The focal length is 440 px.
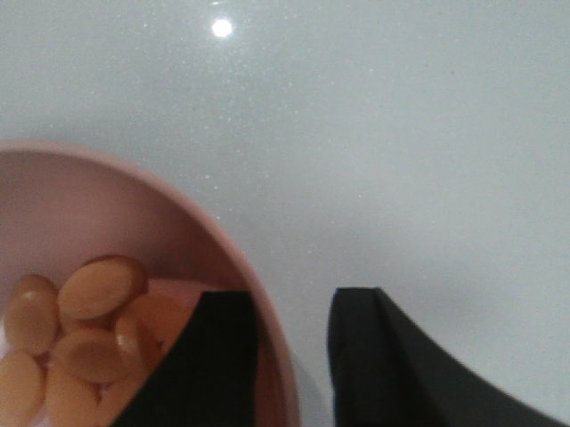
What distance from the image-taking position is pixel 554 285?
0.503 feet

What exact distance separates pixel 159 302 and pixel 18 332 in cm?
4.5

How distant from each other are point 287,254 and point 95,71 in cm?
10.3

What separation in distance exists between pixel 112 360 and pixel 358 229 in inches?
3.65

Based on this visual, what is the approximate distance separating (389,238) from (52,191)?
0.370 feet

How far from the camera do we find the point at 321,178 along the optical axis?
16.3 centimetres

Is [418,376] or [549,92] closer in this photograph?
[418,376]

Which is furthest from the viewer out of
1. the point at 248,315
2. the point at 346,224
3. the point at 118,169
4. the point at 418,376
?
the point at 346,224

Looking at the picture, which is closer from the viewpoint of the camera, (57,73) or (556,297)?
(556,297)

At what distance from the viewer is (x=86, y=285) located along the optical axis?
14.5 centimetres

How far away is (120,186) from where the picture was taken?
14.2 cm

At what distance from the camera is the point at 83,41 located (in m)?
0.175

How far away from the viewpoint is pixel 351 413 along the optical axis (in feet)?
0.257

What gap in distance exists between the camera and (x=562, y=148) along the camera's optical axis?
161 mm

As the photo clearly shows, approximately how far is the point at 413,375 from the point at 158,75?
0.469 ft

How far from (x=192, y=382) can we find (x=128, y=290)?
0.079 metres

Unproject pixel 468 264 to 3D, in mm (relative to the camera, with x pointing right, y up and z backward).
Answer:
(66, -22, -156)

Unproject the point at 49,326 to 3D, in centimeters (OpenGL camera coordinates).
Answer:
(-7.6, -4.0, -14.5)

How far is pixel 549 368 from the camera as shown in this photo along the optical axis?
149mm

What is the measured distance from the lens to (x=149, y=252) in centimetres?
15.6

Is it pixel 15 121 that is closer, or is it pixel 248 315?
pixel 248 315

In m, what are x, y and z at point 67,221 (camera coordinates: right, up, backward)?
(-0.070, -0.006, -0.144)

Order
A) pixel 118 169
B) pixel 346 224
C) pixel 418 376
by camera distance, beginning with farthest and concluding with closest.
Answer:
pixel 346 224 → pixel 118 169 → pixel 418 376
